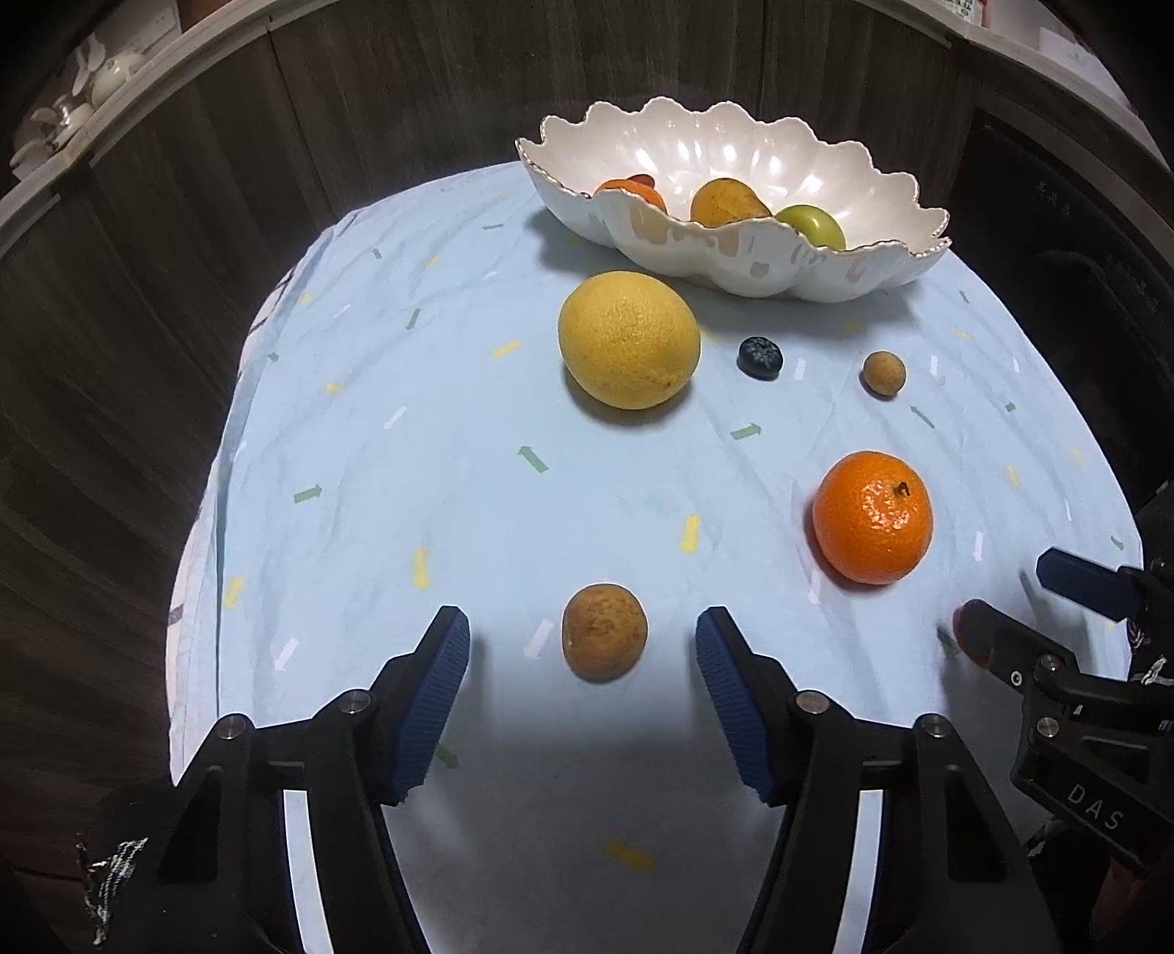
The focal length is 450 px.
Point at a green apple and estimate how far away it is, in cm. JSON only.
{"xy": [808, 220], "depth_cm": 18.5}
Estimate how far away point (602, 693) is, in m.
0.13
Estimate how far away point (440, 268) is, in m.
0.25
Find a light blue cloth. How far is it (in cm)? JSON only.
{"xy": [593, 820], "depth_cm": 11.0}
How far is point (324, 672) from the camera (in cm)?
13.4
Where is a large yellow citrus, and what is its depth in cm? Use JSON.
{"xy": [629, 339], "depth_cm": 15.0}
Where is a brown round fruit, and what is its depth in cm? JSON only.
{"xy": [605, 624], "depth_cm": 12.2}
